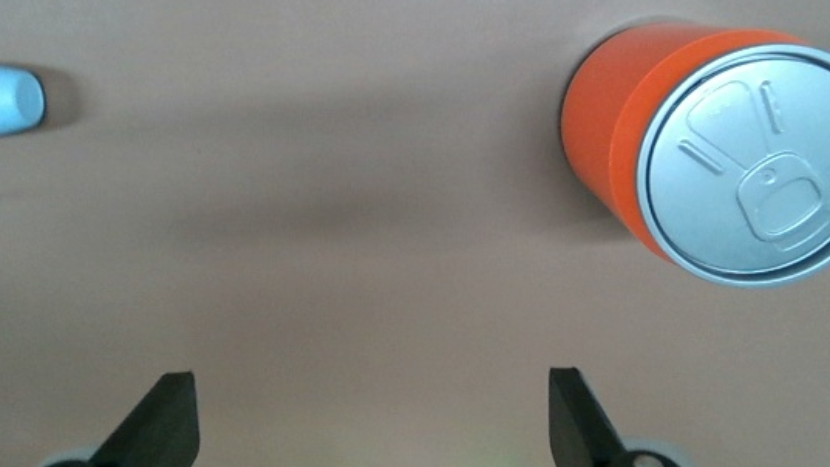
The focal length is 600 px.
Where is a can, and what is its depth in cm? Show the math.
Pixel: (738, 146)
Endpoints: (668, 259), (781, 33)
Apparent size = sqrt((781 - 668)^2 + (259 - 33)^2) = 253 px
Real size ≈ 16.3 cm
Distance from the camera = focal length * real size / apparent size = 600 * 16.3 / 253 = 38.7 cm
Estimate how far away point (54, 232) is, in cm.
64.0
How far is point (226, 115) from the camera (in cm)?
60.0
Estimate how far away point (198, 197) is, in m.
0.62
